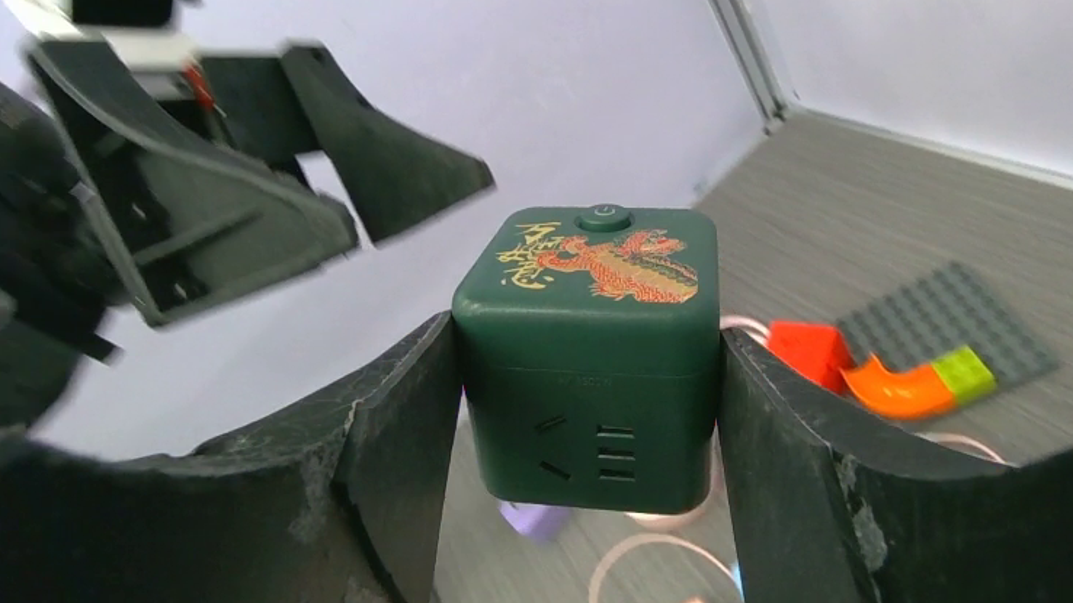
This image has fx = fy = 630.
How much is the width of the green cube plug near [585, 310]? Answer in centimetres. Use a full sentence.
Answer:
The width across the green cube plug near [585, 310] works out to 5.2 cm.
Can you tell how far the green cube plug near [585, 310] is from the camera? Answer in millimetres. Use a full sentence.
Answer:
Looking through the camera, the green cube plug near [585, 310] is about 121 mm away.
